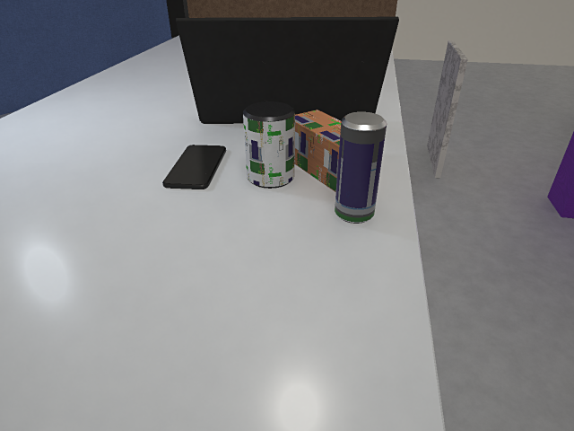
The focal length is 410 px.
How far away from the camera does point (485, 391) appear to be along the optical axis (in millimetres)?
1255

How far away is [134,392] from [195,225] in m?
0.237

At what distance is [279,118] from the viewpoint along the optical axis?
21.86 inches

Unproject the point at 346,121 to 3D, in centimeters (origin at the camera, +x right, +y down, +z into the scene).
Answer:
(6.9, -10.8, 47.4)

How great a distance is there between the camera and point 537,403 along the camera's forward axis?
1.223 meters

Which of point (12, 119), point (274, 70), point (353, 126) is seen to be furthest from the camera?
point (12, 119)

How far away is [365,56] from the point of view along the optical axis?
2.312ft

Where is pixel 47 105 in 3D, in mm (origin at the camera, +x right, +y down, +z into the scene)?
(-544, -249, 930)

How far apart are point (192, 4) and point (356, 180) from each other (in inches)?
60.85

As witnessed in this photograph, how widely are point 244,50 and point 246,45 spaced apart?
1.1 cm

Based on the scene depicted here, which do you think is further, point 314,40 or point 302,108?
point 302,108

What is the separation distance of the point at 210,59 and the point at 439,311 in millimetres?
1251

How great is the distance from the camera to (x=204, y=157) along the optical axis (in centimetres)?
68.3

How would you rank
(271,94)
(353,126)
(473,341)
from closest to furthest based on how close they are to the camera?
(353,126)
(271,94)
(473,341)

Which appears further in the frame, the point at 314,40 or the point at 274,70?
the point at 274,70

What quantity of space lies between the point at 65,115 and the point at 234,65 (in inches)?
16.38

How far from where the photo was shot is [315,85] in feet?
2.484

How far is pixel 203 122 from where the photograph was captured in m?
0.830

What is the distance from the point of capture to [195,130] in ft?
2.636

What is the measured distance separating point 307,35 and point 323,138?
201mm

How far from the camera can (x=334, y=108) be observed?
805 millimetres

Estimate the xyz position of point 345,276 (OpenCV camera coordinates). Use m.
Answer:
(0.065, 0.067, 0.452)
